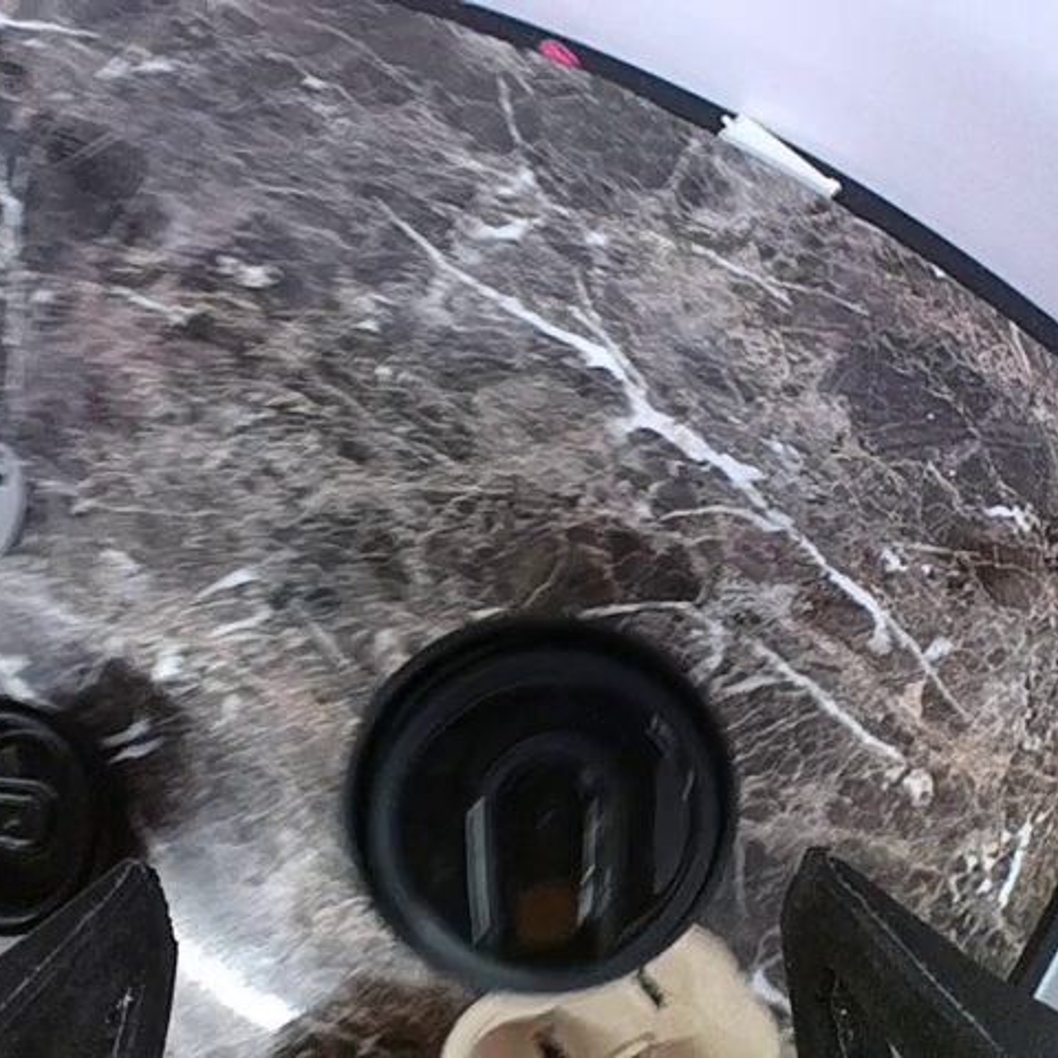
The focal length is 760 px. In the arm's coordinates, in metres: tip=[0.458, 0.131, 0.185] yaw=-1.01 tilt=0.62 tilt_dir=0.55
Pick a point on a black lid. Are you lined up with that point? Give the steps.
Black lid: at (538, 794)
Spot straight below the gripper: (479, 832)
Gap right in the image ≈ 0.012 m
Gap up in the image ≈ 0.008 m
Image right, in the arm's axes = (cos(yaw), sin(yaw)) = (cos(-1.01), sin(-1.01)) = (0.532, -0.847)
Image up, in the arm's axes = (-sin(yaw), cos(yaw)) = (0.847, 0.532)
Move = gap right × image right + gap up × image up = 0.012 × (0.532, -0.847) + 0.008 × (0.847, 0.532) = (0.013, -0.006) m
New position = tip + move = (0.458, 0.131) + (0.013, -0.006) = (0.471, 0.125) m
Length of the move = √(0.013² + (-0.006)²) = 0.014 m
Lined up (within 0.02 m)? 0.014 < 0.02, so yes
